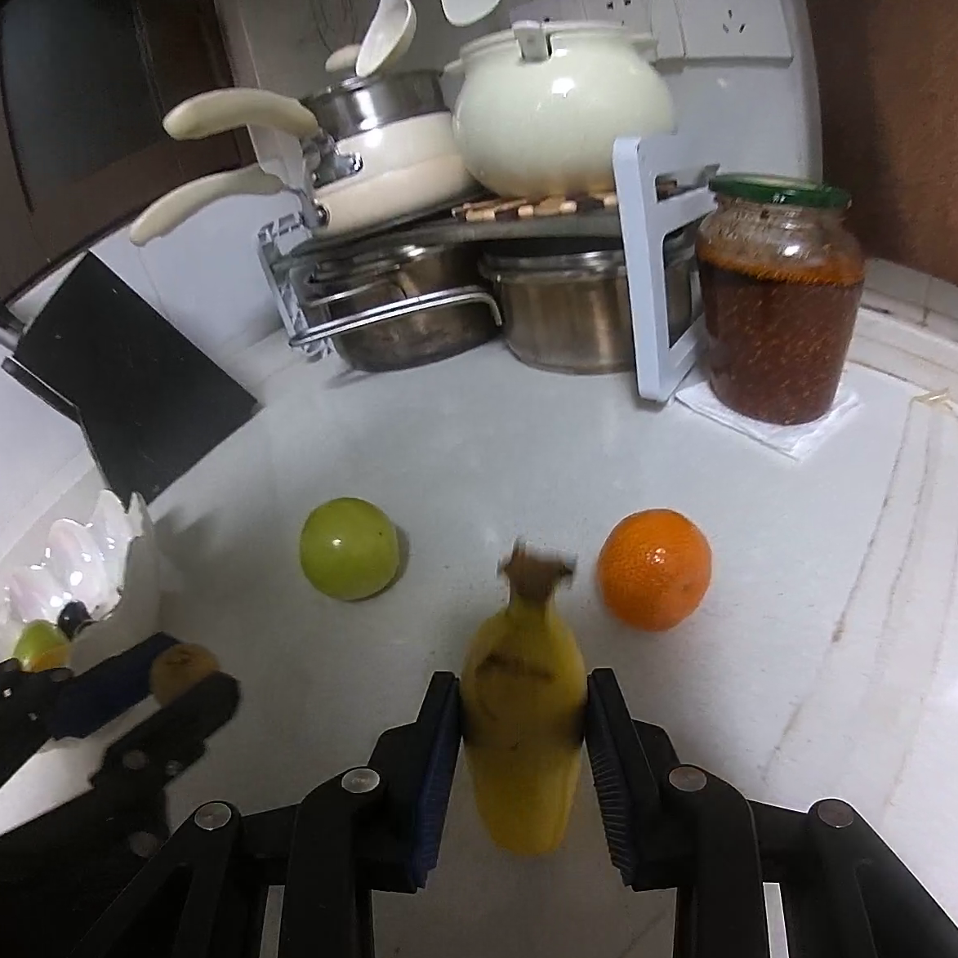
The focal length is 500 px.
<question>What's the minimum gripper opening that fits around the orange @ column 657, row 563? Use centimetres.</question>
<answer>4.2 cm</answer>
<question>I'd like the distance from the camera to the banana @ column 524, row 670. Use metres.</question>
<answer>0.100 m</answer>
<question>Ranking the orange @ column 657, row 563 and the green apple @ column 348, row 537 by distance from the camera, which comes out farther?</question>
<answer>the green apple</answer>
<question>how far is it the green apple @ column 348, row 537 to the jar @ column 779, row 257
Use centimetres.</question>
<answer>25.1 cm</answer>
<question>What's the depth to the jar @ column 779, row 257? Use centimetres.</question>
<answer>19.7 cm</answer>
